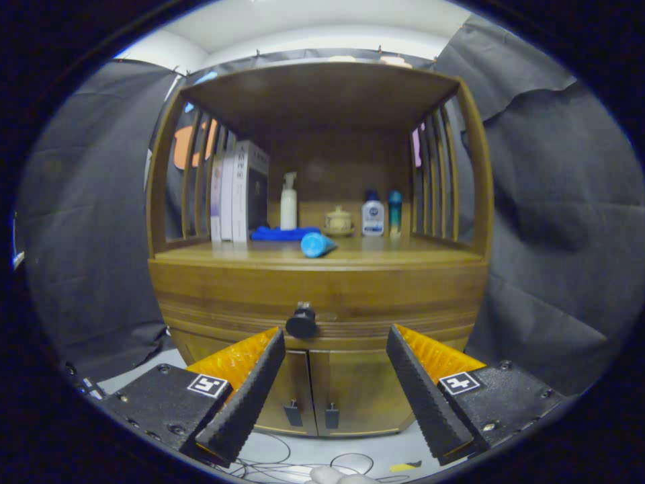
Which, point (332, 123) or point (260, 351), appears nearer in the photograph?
point (260, 351)

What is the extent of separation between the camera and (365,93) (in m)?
0.344

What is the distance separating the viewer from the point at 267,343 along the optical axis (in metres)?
0.123

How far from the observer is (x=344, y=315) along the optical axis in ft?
0.862

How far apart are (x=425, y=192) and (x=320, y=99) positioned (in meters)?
0.357

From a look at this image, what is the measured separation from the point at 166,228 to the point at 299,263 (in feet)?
3.513

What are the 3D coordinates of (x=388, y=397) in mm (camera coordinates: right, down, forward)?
(116, 331, 282)

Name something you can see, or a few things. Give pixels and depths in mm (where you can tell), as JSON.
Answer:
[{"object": "countertop", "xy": [383, 252]}, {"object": "white pump bottle", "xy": [289, 202], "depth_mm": 558}, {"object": "small lidded jar", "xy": [338, 220], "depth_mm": 534}, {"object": "folded blue cloth", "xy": [279, 233], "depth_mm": 474}, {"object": "blue cylinder", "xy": [317, 245], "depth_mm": 281}, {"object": "dark round knob", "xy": [302, 323], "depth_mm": 224}]

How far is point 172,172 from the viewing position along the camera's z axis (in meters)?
0.887

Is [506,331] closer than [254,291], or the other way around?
[254,291]

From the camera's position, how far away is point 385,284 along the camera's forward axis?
25.5cm

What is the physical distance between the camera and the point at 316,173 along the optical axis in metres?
0.598

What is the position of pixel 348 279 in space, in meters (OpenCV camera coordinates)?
(0.031, 0.052, 0.258)

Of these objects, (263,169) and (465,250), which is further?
(263,169)

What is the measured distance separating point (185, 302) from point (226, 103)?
1.547ft

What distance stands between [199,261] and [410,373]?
294 millimetres

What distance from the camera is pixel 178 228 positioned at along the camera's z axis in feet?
3.103

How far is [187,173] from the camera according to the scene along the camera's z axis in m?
0.359
